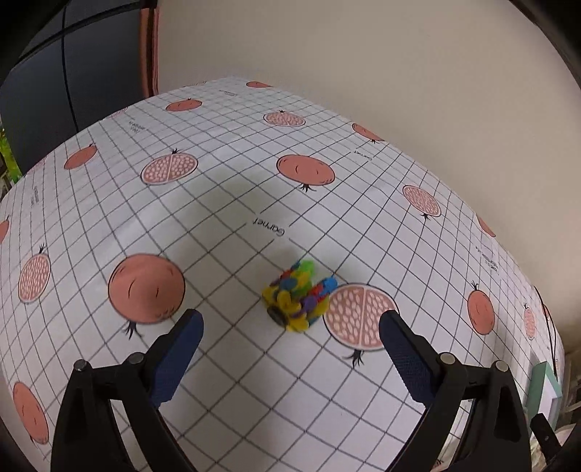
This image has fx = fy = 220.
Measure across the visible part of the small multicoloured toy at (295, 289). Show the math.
True span ≈ 3.8 cm
Endpoints: (281, 274), (320, 316)
Apparent span = √((320 − 281)² + (316 − 274)²) = 57 px
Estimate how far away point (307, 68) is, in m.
0.39
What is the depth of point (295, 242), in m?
0.20
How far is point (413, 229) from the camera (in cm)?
24.1
